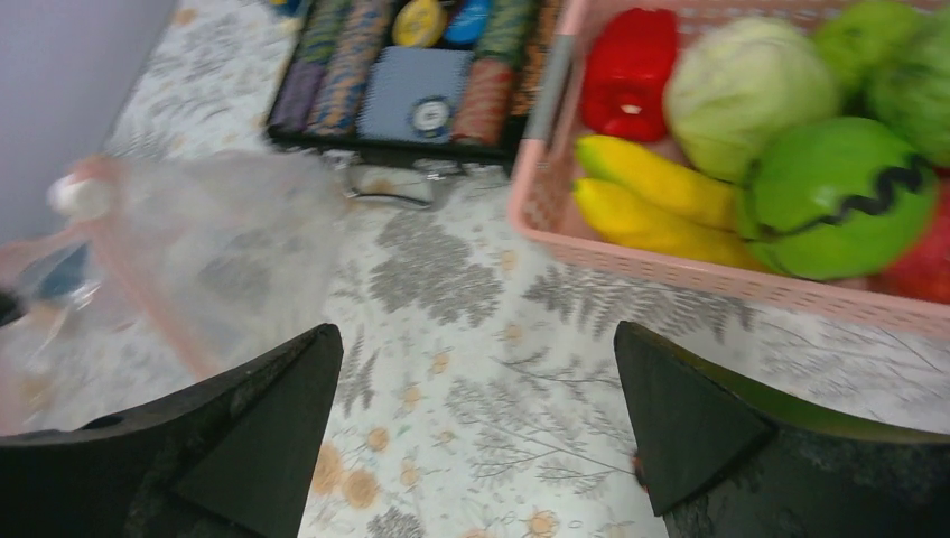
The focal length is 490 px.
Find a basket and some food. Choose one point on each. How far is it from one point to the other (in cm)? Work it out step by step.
Basket: at (542, 212), depth: about 33.5 cm
Food: at (836, 196), depth: about 20.9 cm
Gap across the image: about 11.2 cm
Depth gap = 33.5 - 20.9 = 12.6 cm
Straight-line distance = sqrt(gap across the image^2 + depth gap^2) = sqrt(11.2^2 + 12.6^2) = 16.9 cm
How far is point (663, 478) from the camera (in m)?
0.11
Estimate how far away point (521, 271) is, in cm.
38.0
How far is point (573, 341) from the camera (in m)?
0.35
